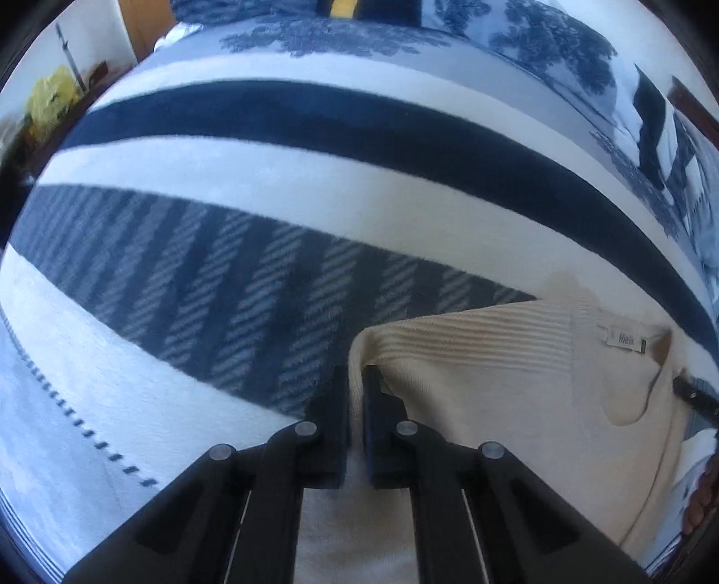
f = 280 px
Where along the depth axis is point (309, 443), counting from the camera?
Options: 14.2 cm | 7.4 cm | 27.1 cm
7.4 cm
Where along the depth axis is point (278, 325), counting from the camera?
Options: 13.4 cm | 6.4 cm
13.4 cm
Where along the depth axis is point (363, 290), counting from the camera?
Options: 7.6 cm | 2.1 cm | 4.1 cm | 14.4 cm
14.4 cm
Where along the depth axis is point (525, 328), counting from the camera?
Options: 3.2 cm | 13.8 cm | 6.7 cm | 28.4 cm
13.8 cm
